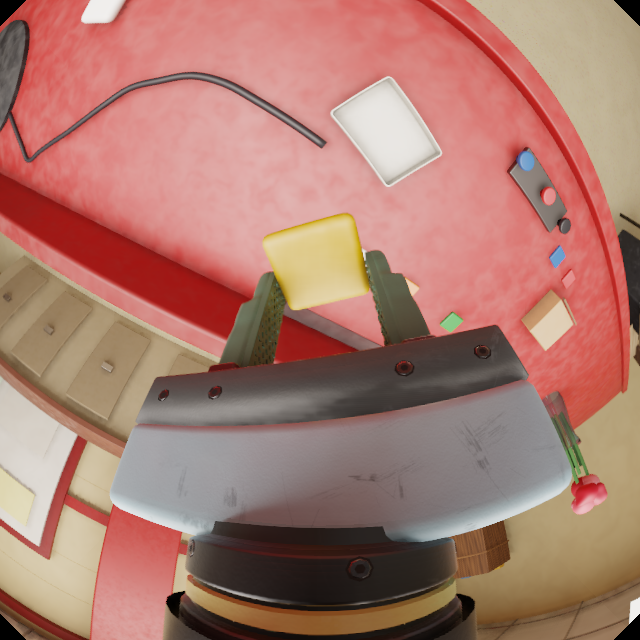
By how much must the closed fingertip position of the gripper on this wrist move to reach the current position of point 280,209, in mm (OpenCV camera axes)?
(-74, -176, 295)

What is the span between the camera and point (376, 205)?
0.437 meters

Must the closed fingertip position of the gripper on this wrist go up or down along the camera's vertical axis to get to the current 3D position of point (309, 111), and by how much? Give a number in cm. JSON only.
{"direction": "up", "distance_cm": 31.4}

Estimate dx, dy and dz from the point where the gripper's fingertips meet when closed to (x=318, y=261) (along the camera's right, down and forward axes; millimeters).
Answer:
(-3, -4, -16)

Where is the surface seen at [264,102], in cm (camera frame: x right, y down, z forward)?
(-8.8, -34.7, 30.9)

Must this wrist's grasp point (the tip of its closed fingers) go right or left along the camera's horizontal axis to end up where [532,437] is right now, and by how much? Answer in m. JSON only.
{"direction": "right", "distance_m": 0.039}

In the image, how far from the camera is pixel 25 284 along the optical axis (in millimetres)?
1306

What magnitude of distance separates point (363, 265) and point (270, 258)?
50mm

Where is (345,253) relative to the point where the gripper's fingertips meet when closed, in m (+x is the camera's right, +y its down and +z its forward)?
(0.011, -0.008, -0.020)

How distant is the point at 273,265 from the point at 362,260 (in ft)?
0.156

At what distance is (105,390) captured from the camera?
1.426 meters

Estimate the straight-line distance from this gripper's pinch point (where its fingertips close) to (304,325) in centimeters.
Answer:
45.8

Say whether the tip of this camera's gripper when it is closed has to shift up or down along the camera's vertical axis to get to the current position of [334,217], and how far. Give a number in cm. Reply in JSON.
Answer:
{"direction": "up", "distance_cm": 2.4}

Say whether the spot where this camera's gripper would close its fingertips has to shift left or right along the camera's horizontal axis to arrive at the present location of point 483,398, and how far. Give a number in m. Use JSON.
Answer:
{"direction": "right", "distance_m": 0.032}

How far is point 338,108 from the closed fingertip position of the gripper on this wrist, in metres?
0.348

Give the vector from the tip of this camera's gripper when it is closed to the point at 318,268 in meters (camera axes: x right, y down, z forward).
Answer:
(-0.003, -0.001, -0.014)

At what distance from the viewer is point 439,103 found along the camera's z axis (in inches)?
11.97

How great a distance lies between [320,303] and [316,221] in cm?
4.8

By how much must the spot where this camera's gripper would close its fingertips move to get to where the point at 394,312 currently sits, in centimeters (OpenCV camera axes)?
(2.5, 2.3, -5.7)

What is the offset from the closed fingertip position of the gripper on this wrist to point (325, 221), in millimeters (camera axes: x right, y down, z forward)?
(1, -22, -28)
